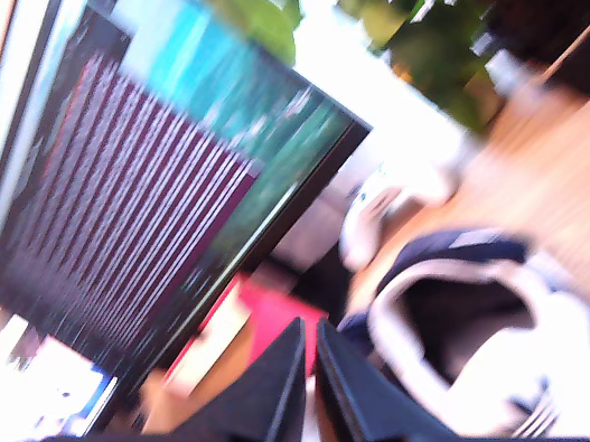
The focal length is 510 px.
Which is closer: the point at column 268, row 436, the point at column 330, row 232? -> The point at column 268, row 436
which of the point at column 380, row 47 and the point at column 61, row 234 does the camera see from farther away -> The point at column 61, row 234
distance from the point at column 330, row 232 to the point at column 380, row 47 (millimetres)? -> About 312 mm
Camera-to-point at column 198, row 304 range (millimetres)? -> About 607 mm
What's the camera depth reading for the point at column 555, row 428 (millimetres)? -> About 175 mm
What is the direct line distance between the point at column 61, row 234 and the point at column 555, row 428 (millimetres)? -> About 547 mm
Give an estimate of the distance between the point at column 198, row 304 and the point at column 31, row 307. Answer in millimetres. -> About 234 mm
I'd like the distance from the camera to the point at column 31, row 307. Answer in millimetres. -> About 667 mm
